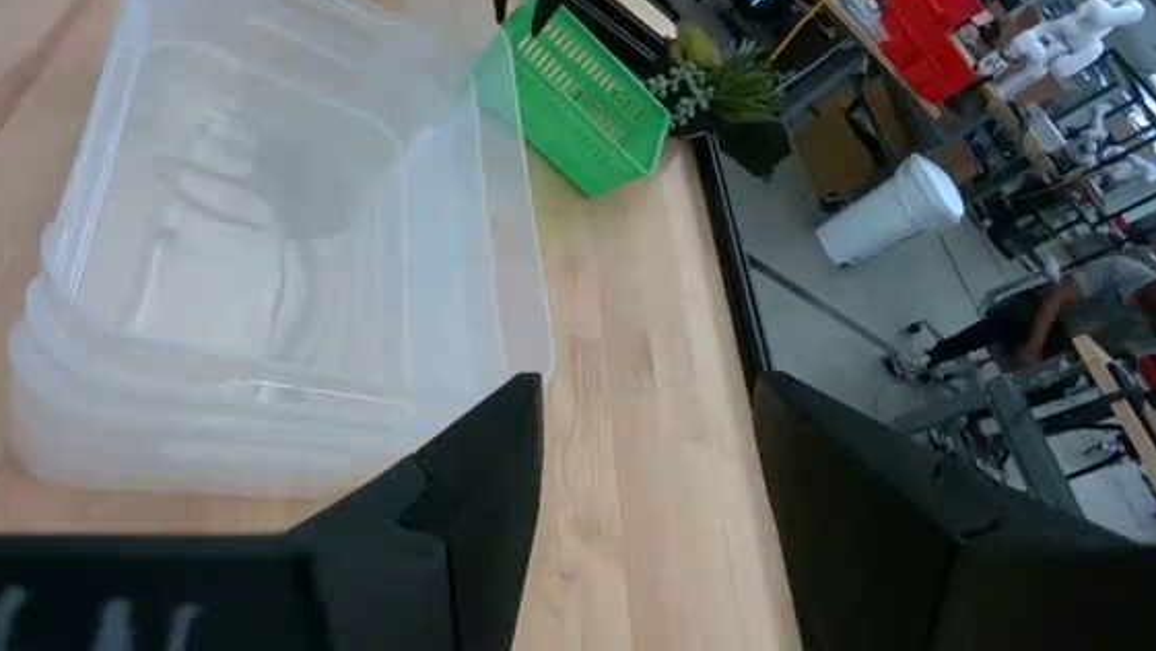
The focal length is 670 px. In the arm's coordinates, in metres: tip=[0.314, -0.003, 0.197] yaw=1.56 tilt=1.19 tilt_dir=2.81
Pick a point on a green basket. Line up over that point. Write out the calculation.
Green basket: pixel (588, 153)
Going straight down, the gripper lands at: (252, 639)
Error right in the picture ~ 0.124 m
Error up in the picture ~ 0.335 m
Picture right, in the arm's axes = (cos(yaw), sin(yaw)) = (cos(1.56), sin(1.56)) = (0.011, 1.000)
Picture up, in the arm's axes = (-sin(yaw), cos(yaw)) = (-1.000, 0.011)
Move = error right * picture right + error up * picture up = 0.124 * (0.011, 1.000) + 0.335 * (-1.000, 0.011) = (-0.334, 0.128) m
New position = tip + move = (0.314, -0.003) + (-0.334, 0.128) = (-0.020, 0.125) m
Distance to move = sqrt((-0.334)**2 + 0.128**2) = 0.358 m
Lined up before moving (within 0.02 m)? 0.358 >= 0.02, so no
